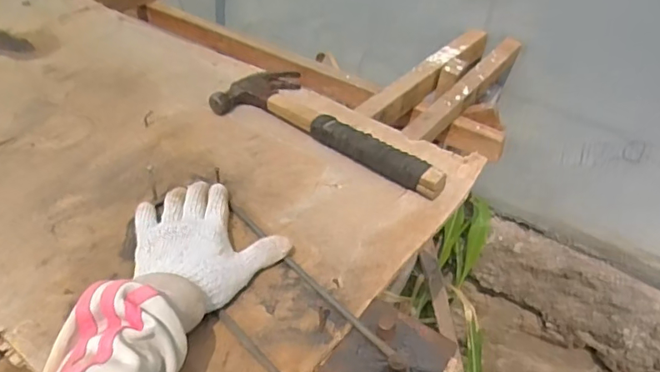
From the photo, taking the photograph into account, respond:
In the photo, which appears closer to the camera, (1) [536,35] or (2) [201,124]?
(2) [201,124]

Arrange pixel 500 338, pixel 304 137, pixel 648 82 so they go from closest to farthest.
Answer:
pixel 304 137 → pixel 648 82 → pixel 500 338

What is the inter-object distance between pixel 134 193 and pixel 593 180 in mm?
1080

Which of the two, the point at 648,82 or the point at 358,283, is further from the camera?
the point at 648,82

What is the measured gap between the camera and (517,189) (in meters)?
1.380

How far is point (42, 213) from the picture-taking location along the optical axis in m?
0.579

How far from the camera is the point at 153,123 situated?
71.6 centimetres

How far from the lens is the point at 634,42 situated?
1.057 meters

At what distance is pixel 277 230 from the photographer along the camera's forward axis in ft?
1.908

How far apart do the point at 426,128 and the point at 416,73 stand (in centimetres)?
17.0

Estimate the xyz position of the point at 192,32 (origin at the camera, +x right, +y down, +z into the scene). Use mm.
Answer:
(-345, -382, 1297)

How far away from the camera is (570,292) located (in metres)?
1.359

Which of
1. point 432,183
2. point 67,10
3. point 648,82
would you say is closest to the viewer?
point 432,183

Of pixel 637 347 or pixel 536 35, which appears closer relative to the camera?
pixel 536 35

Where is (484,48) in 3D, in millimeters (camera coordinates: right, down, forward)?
(358, -318, 1204)

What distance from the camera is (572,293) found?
1.356 metres

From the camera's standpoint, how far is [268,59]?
3.847 ft

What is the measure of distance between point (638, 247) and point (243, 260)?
1.143 metres

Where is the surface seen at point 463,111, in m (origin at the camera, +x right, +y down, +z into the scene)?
(0.260, -0.145, 1.009)

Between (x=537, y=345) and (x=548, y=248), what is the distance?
12.76 inches

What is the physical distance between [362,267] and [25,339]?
32.7cm

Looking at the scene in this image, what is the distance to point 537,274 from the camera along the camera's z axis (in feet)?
4.542

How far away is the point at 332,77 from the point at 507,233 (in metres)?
0.679
